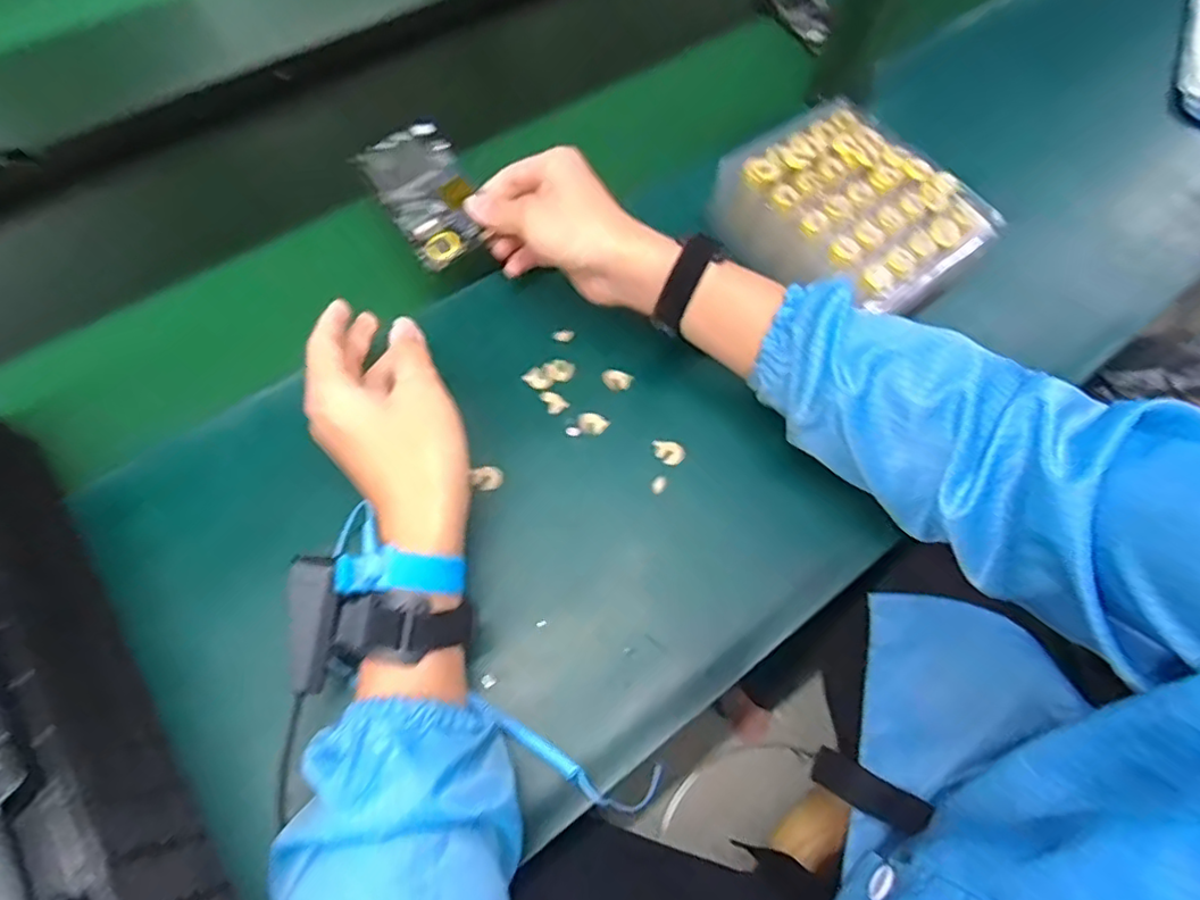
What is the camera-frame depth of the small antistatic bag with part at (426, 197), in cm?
49.9
